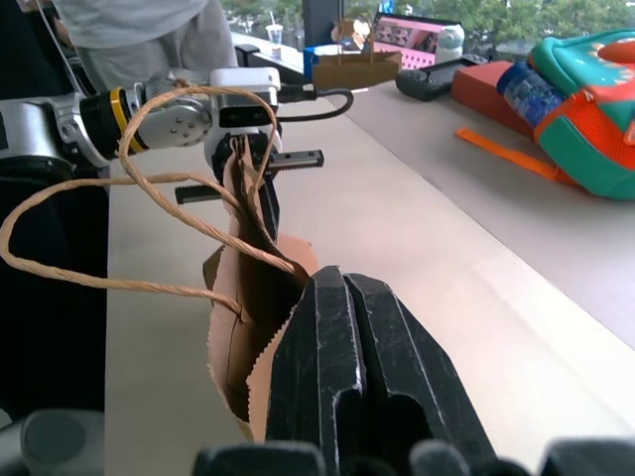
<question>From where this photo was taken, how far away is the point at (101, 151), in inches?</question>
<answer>approx. 13.9 inches</answer>
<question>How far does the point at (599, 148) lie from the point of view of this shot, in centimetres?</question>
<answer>approx. 40.8 centimetres</answer>
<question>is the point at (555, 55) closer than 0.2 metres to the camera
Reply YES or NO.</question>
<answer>NO</answer>
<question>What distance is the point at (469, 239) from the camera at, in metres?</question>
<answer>approx. 0.394 metres</answer>
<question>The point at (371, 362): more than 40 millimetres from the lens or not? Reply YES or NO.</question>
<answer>YES</answer>
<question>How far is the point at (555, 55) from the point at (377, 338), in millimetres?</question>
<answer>approx. 544 millimetres</answer>
